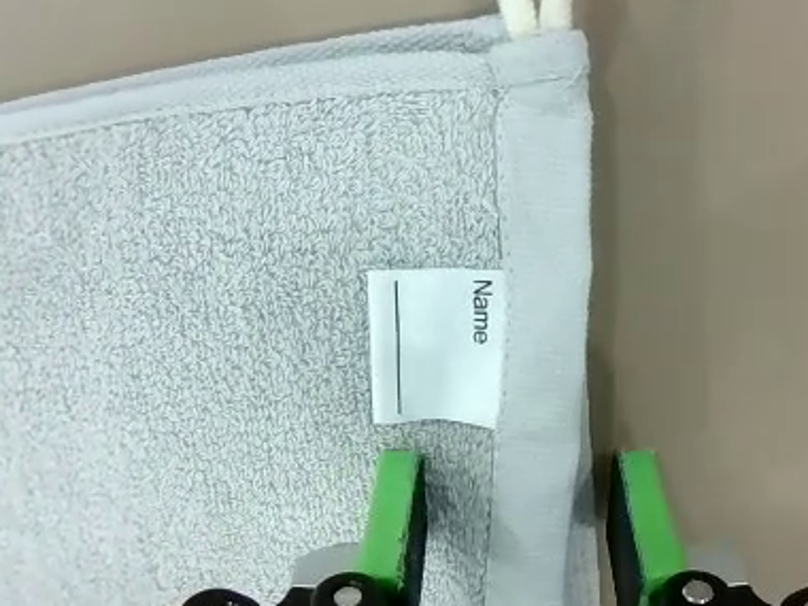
How wide must the gripper open to fit around the small white tag?
(1) 2.6 centimeters
(2) 3.9 centimeters
Answer: (1) 2.6 centimeters
